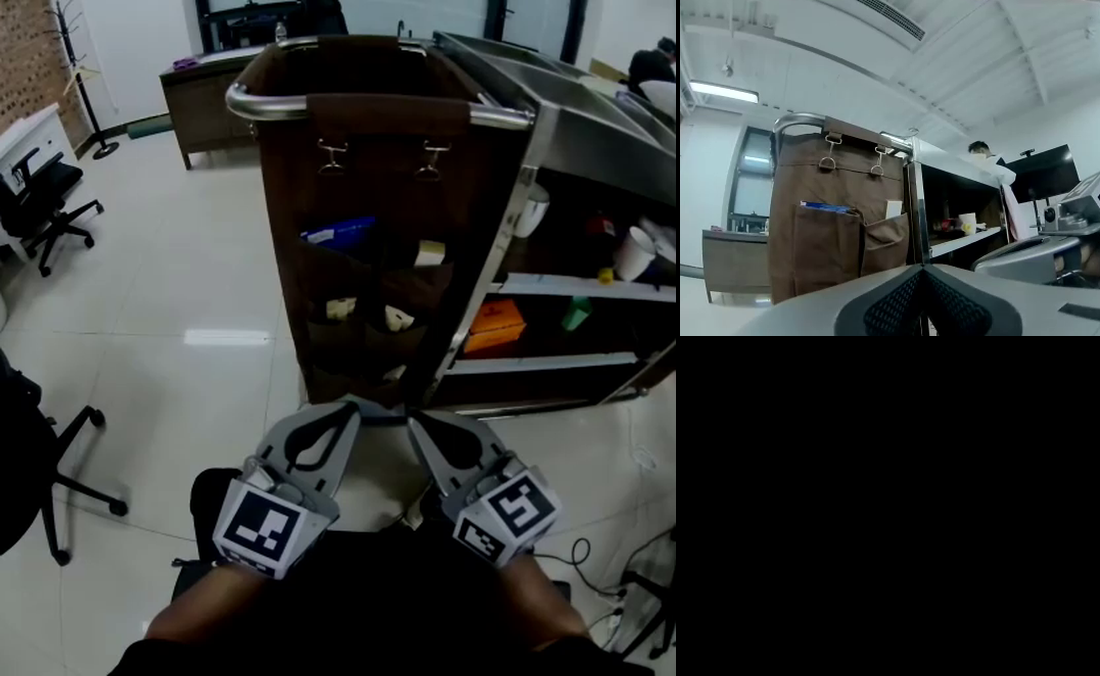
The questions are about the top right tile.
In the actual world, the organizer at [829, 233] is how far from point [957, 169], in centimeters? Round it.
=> 45cm
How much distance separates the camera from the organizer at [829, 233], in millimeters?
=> 237mm
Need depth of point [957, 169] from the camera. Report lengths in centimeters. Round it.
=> 51cm
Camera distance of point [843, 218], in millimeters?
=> 246mm
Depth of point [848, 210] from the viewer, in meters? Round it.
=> 0.27m
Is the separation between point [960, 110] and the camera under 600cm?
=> Yes
